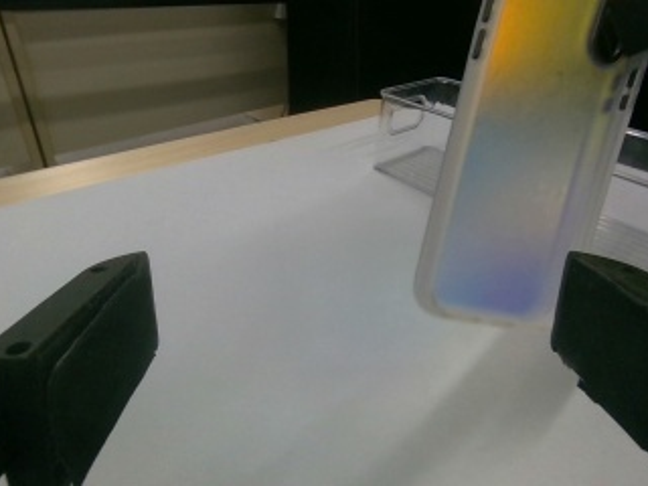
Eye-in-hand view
Can the camera see the case right now?
yep
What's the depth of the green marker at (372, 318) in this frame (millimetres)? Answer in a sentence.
I'd need a view that shows the green marker, and this one doesn't.
